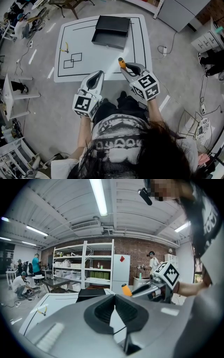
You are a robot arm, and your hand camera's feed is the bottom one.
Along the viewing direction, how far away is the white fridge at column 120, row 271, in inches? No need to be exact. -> Roughly 65 in.
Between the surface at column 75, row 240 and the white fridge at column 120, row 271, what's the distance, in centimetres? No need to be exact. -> Roughly 300 cm.
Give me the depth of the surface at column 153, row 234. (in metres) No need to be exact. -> Roughly 2.01 m.
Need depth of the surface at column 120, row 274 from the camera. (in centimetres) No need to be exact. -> Roughly 166 cm.
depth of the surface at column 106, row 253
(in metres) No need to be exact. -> Roughly 2.26 m.
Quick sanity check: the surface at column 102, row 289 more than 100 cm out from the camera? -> No.
